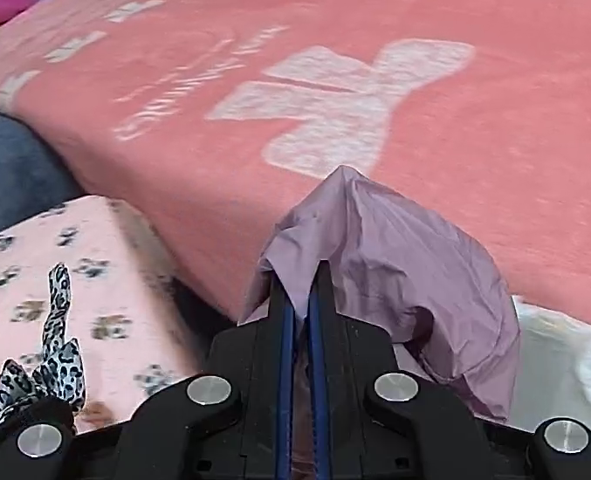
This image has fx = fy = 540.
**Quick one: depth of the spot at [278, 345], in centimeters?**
9.9 cm.

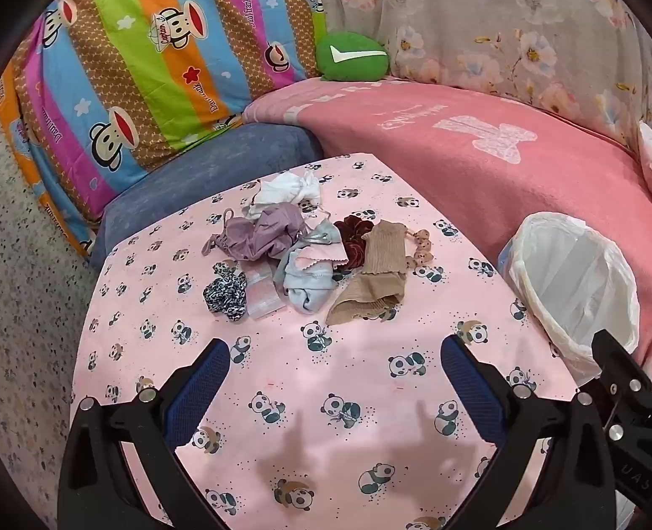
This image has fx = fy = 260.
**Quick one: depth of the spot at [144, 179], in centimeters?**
73.4 cm.

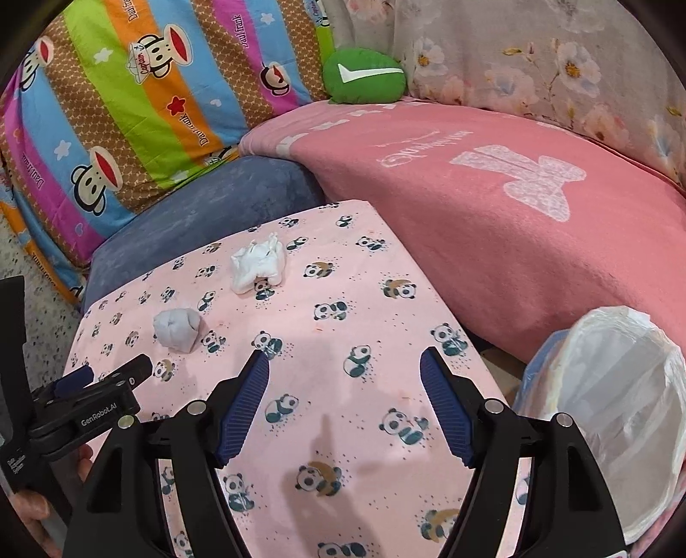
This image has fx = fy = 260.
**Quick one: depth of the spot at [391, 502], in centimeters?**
14.0 cm.

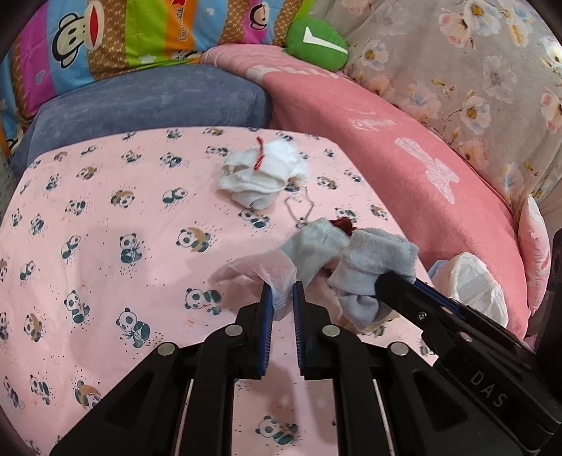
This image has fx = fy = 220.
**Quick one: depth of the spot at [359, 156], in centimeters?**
47.4 cm.

